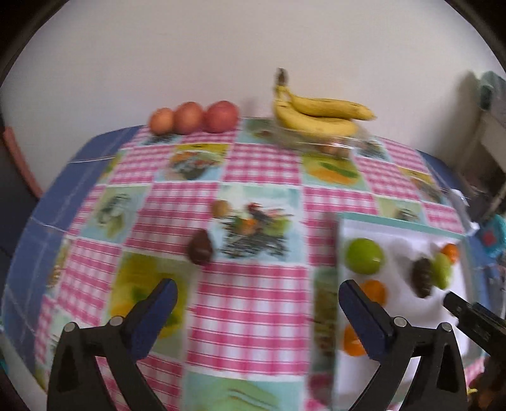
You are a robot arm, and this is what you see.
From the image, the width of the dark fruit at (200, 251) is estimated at thirty-one millimetres.
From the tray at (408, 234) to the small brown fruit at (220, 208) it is two hundred eighty millimetres.
